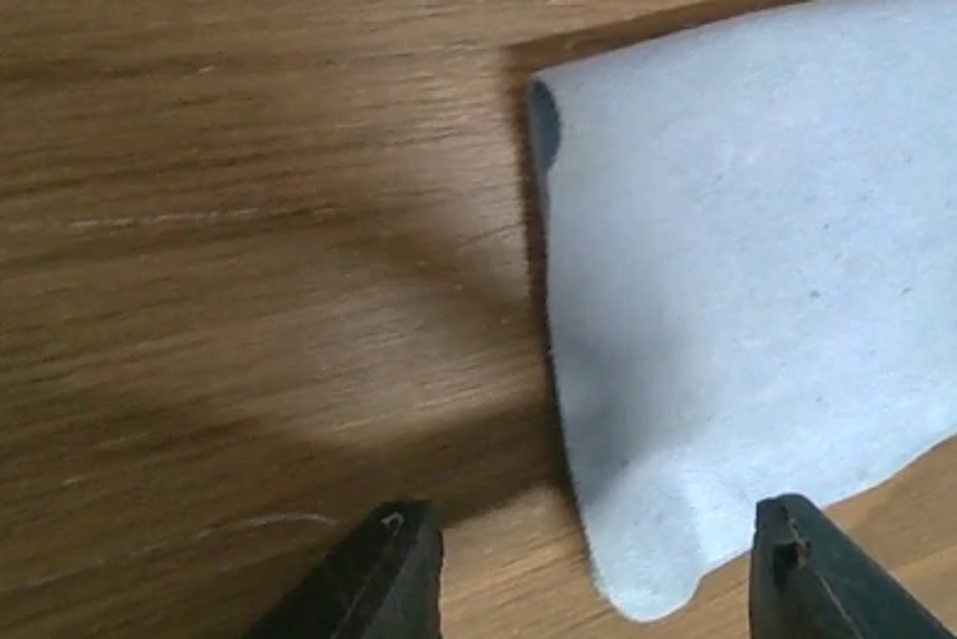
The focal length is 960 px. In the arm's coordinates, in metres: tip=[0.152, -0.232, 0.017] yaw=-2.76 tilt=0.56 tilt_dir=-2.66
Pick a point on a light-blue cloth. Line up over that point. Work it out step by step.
Light-blue cloth: pixel (860, 219)
Going straight down, the gripper lands at: (540, 500)
Offset right in the image ≈ 0.042 m
Offset up in the image ≈ 0.024 m
Image right, in the arm's axes = (cos(yaw), sin(yaw)) = (cos(-2.76), sin(-2.76)) = (-0.928, -0.372)
Image up, in the arm's axes = (-sin(yaw), cos(yaw)) = (0.372, -0.928)
Move = offset right × image right + offset up × image up = 0.042 × (-0.928, -0.372) + 0.024 × (0.372, -0.928) = (-0.030, -0.038) m
Target = tip + move = (0.152, -0.232) + (-0.030, -0.038) = (0.122, -0.270) m
Length of the move = √((-0.030)² + (-0.038)²) = 0.048 m
Lined up before moving (within 0.02 m)? 0.048 ≥ 0.02, so no
